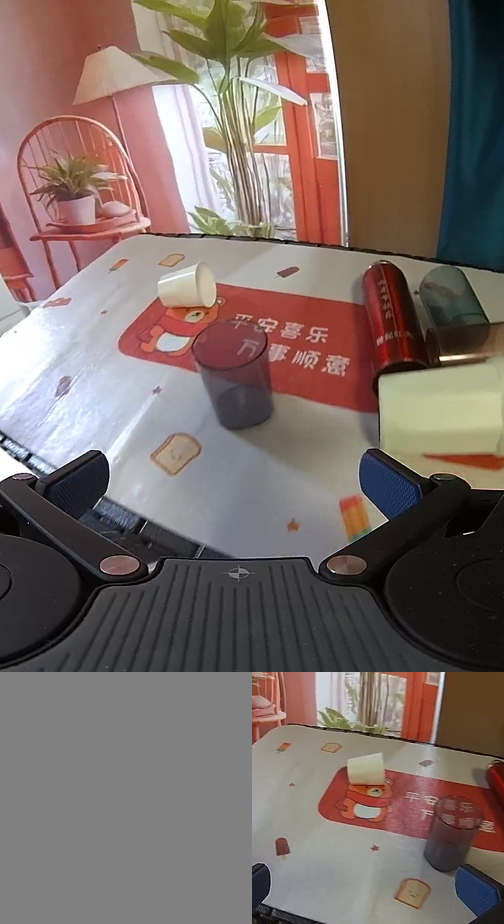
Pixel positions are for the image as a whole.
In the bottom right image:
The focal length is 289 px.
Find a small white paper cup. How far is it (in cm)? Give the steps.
Position in the image: (366, 768)
Edges: (347, 772), (384, 768)
Span in pixels = √((384 − 347)² + (772 − 768)²) = 37 px
Real span ≈ 6.9 cm
Distance = focal length × real span / span in pixels = 289 × 6.9 / 37 = 53.9 cm
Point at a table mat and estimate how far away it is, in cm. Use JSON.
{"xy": [327, 845], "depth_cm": 43.1}
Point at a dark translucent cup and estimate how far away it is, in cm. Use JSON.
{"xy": [451, 836], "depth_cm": 35.8}
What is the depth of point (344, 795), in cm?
53.2
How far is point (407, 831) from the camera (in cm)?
46.2
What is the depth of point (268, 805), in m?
0.498
